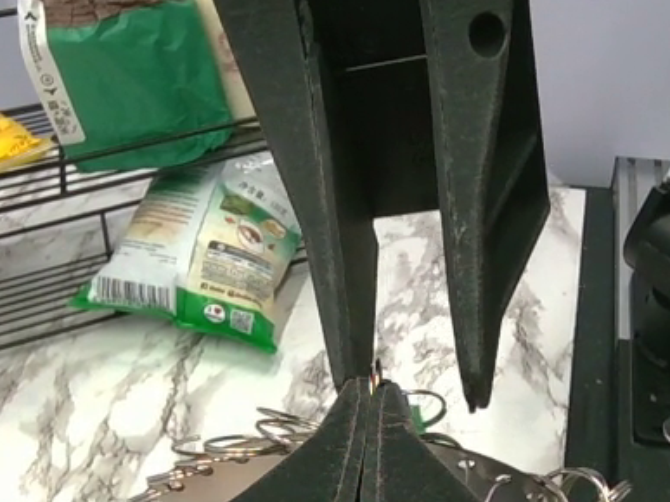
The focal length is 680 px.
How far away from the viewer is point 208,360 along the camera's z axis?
1.928 feet

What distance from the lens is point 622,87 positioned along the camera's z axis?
0.72m

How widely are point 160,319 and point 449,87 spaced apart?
1.748 ft

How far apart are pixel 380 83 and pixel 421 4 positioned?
31 mm

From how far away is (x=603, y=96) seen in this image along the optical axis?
732 millimetres

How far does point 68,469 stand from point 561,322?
415 mm

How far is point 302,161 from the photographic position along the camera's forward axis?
158mm

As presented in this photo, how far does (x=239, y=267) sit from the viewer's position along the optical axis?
22.67 inches

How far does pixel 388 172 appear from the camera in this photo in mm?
198

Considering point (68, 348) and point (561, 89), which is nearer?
point (68, 348)

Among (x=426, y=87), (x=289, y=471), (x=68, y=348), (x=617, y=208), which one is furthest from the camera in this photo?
(x=617, y=208)

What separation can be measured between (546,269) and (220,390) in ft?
1.05

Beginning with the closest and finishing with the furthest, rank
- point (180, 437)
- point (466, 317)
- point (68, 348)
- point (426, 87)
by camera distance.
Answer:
point (466, 317), point (426, 87), point (180, 437), point (68, 348)

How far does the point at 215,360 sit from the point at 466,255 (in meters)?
0.47

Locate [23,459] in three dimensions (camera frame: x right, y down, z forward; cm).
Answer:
(-23.5, 15.8, 52.3)

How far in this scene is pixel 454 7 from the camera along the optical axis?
5.71 inches

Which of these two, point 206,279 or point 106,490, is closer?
point 106,490

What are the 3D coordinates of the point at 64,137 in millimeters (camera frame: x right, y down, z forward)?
(-202, -84, 540)

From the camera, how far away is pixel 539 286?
0.62m

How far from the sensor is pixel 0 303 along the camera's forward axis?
2.235ft

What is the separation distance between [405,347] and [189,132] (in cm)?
24.7

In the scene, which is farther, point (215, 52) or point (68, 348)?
point (68, 348)

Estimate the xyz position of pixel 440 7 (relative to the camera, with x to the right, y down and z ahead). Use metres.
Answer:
(0.022, -0.051, 0.146)
